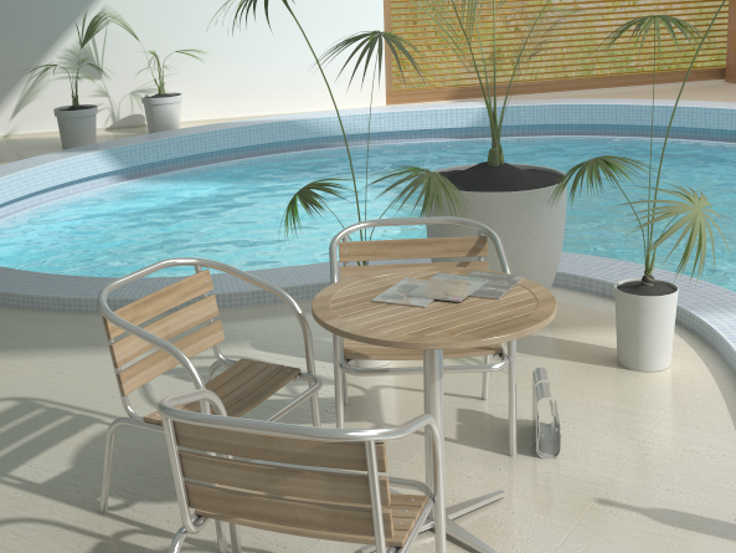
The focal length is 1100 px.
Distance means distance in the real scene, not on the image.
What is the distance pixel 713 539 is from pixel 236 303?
2.79 metres

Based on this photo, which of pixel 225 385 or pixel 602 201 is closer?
pixel 225 385

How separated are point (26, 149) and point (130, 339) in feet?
24.2

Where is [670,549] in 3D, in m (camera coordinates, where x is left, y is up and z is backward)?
(-0.86, -0.78, -3.28)

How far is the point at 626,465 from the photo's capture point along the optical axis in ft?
12.4

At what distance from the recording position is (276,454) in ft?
8.21

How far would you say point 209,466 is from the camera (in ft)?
8.49

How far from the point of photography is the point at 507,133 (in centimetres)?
1139

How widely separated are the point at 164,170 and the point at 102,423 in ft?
20.7

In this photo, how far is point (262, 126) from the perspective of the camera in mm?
10709

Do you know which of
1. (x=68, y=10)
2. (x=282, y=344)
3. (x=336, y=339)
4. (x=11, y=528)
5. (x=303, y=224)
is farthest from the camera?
(x=68, y=10)

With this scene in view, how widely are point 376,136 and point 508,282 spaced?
26.5 feet

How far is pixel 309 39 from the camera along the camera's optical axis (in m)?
11.5

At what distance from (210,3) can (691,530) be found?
29.2 feet

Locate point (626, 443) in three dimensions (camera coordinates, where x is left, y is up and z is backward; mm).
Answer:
(-894, -577, -3949)

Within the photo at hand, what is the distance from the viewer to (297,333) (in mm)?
5100

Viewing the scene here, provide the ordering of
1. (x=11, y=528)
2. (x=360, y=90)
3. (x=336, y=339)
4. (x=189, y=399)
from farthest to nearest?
(x=360, y=90), (x=336, y=339), (x=11, y=528), (x=189, y=399)

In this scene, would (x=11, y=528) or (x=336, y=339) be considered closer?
(x=11, y=528)

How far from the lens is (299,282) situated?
5591mm

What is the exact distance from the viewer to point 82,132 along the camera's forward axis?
10.1m

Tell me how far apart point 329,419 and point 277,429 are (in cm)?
181

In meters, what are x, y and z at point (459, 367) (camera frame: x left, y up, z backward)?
(-0.30, -0.30, -3.71)

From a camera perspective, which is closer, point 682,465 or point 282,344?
point 682,465
